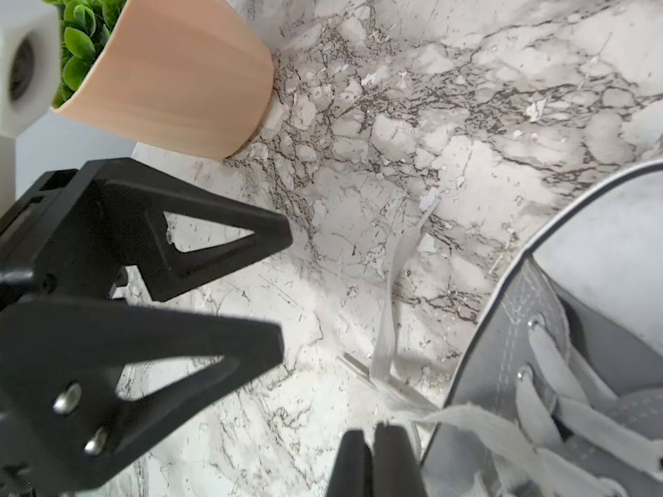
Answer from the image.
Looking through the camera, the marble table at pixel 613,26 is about eighteen centimetres away.
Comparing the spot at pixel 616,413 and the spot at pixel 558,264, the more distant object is the spot at pixel 558,264.
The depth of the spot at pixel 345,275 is twenty-six centimetres.
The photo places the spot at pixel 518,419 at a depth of thirteen centimetres.
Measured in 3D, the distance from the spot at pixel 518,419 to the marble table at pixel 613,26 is seventeen centimetres.
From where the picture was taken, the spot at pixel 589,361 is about thirteen centimetres away.
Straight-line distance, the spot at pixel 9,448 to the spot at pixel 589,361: sixteen centimetres.
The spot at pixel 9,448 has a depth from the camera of thirteen centimetres.
